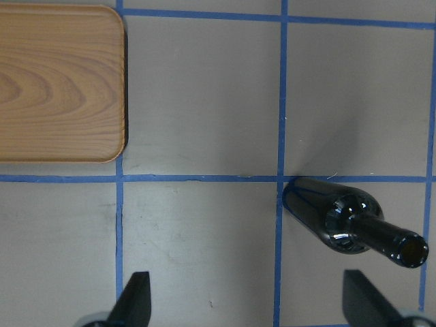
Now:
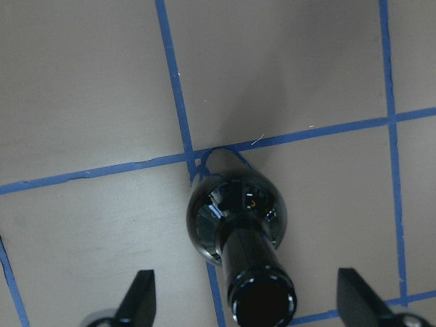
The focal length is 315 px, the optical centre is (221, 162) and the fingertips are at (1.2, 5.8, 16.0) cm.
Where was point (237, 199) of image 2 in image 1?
[355, 205]
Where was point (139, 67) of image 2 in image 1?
[259, 108]
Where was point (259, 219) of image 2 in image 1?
[377, 216]
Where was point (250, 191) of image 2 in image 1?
[362, 201]
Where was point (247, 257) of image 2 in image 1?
[393, 230]
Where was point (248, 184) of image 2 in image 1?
[360, 196]
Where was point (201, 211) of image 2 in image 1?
[329, 213]
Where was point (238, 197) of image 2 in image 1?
[355, 204]
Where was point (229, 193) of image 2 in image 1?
[348, 201]
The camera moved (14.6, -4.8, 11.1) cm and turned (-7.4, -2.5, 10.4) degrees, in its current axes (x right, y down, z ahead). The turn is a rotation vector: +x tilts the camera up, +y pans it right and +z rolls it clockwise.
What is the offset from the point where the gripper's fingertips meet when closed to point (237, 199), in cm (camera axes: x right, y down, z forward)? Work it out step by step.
Same point in image 1: (355, 205)
Lens distortion: small
Without the rotation = (355, 205) rotated by (7.4, 2.5, -10.4) degrees = (373, 138)
Disparity in x = 373 - 237 = 136 px
Pixels from centre = 373 - 221 = 152 px
Depth = (focal length * move right - pixels from centre * move ahead) / disparity = (315 * 14.6 - 152 * 11.1) / 136 = (4599 - 1687.2) / 136 = 2911.8 / 136 = 21.4 cm
Right of the camera = (x - centre x) * depth / focal length = (237 - 221) * 21.4 / 315 = 1.1 cm
Down from the camera = (y - centre y) * depth / focal length = (199 - 162) * 21.4 / 315 = 2.5 cm
Offset = (right, down, depth) - fingertips = (1.1, 2.5, 21.4) - (1.2, 5.8, 16.0) = (-0.1, -3.3, 5.4) cm
Would closing now pinch that exact spot? no
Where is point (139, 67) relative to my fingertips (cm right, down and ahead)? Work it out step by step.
Same point in image 1: (259, 108)
Lens distortion: small
Without the rotation = (259, 108) rotated by (7.4, 2.5, -10.4) degrees = (260, 57)
Disparity in x = 260 - 139 = 121 px
Pixels from centre = 260 - 221 = 39 px
Depth = (focal length * move right - pixels from centre * move ahead) / disparity = (315 * 14.6 - 39 * 11.1) / 121 = (4599 - 432.9) / 121 = 4166.1 / 121 = 34.4 cm
Right of the camera = (x - centre x) * depth / focal length = (139 - 221) * 34.4 / 315 = -9.0 cm
Down from the camera = (y - centre y) * depth / focal length = (67 - 162) * 34.4 / 315 = -10.4 cm
Offset = (right, down, depth) - fingertips = (-9.0, -10.4, 34.4) - (1.2, 5.8, 16.0) = (-10.2, -16.2, 18.4) cm
Would closing now pinch that exact spot? no
